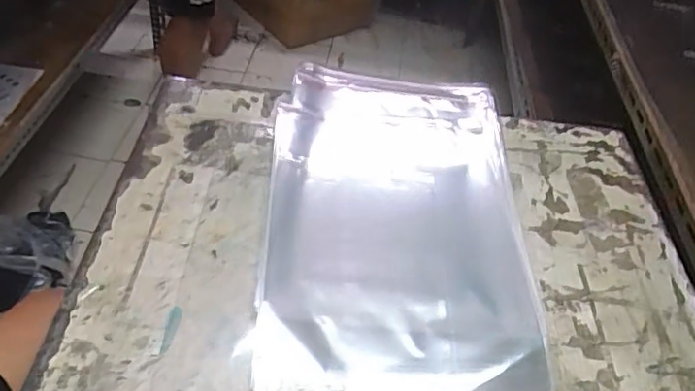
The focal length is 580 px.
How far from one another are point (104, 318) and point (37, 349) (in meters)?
0.066

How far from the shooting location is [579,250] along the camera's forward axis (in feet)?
2.398

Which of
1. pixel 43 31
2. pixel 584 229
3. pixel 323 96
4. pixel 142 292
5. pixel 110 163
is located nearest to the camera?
pixel 142 292

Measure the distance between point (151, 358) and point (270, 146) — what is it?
1.069 ft

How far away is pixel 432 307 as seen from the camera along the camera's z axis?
64.3 centimetres

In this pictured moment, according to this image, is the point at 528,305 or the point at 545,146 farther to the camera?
the point at 545,146

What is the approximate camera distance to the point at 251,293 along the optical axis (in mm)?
627

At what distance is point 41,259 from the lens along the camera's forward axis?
1302 mm

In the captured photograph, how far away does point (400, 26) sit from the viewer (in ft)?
7.712

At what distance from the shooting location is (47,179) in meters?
1.660

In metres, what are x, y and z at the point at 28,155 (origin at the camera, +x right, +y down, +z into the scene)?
(-0.978, -0.122, 1.765)

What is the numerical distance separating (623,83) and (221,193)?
69.8 cm

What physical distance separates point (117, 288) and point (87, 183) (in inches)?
48.00

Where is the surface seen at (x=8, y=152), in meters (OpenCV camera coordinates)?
(-0.750, -0.094, 1.271)

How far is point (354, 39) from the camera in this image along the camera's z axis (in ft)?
7.414

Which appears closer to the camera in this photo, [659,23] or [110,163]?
[659,23]

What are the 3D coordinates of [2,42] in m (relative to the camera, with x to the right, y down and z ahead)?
(-0.891, -0.396, 1.486)

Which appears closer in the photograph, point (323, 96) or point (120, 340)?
point (120, 340)

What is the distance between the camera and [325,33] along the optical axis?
106.14 inches

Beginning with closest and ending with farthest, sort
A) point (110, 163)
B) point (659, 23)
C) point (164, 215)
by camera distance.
point (164, 215) < point (659, 23) < point (110, 163)

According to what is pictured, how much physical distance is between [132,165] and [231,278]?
0.223m

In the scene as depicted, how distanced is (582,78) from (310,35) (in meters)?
1.434

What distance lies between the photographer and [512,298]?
669mm
